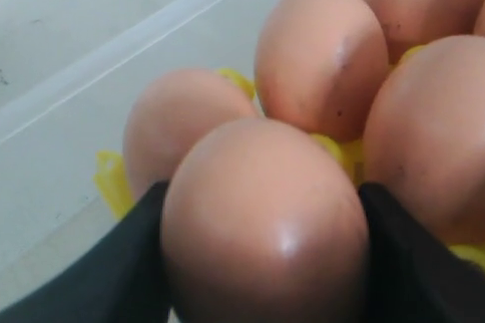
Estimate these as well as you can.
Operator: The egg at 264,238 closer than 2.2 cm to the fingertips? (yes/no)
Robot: no
